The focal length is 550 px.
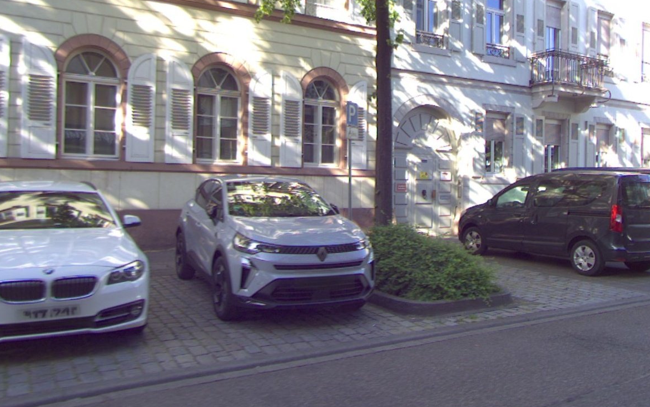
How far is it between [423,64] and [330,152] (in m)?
3.65

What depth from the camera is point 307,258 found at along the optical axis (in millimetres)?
5752

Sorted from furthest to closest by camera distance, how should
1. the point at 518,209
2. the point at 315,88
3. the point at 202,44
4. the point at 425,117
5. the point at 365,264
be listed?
the point at 425,117 > the point at 315,88 > the point at 202,44 > the point at 518,209 > the point at 365,264

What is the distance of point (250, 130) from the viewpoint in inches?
491

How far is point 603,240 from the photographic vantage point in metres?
9.31

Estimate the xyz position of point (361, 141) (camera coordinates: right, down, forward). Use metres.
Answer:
(0.93, -1.53, 13.99)

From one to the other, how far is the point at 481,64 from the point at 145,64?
9734 mm

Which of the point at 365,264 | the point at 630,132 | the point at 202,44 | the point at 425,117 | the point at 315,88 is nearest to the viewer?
the point at 365,264

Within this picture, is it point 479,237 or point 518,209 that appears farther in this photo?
point 479,237

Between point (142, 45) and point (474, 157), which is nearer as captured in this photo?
point (142, 45)

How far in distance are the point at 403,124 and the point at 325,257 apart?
9.79 meters

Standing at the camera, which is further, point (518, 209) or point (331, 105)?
point (331, 105)

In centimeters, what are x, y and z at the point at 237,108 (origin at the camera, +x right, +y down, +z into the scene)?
(-204, -211, 1259)

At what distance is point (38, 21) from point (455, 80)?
1058 cm

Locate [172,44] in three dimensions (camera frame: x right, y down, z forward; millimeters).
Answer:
(-3243, -3244, 11527)

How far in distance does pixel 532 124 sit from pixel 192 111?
10886 millimetres

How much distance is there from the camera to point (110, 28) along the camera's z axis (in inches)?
429

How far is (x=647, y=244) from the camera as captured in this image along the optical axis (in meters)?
9.55

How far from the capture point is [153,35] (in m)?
11.3

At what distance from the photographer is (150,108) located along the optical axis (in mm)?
11347

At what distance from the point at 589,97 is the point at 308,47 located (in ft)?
32.8

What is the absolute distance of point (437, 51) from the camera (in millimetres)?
15150

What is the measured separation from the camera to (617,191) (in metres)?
9.26
